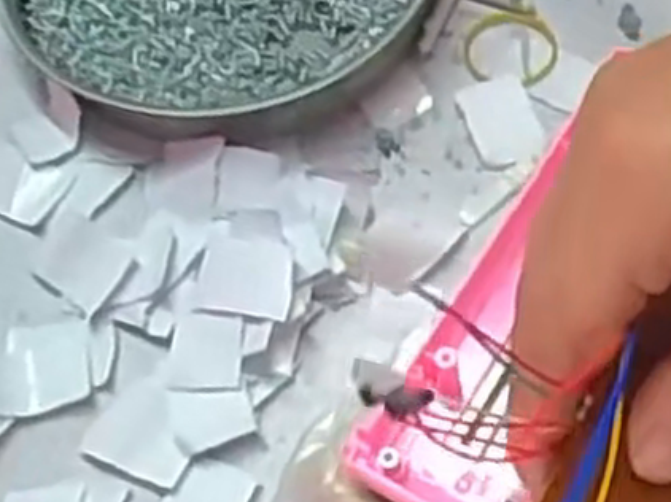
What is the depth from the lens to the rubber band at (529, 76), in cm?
36.9
